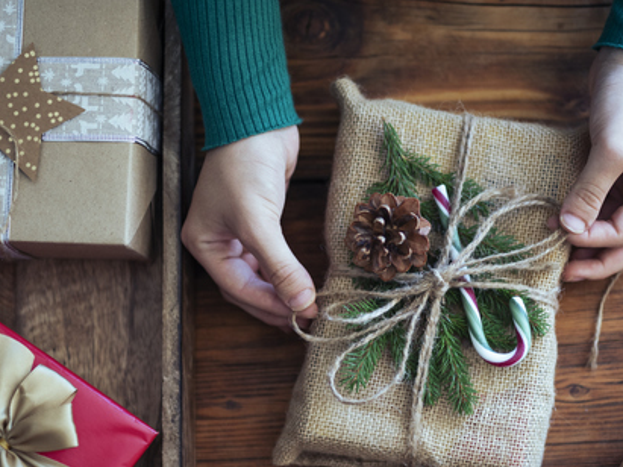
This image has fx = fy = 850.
1. Let me know the length of the candy cane @ 473,304.
12.0 cm
2. Is the twine string bow @ 434,290's width under 10 cm?
no
3. To grasp the candy cane @ 473,304, what opening width is needed?
3.4 cm
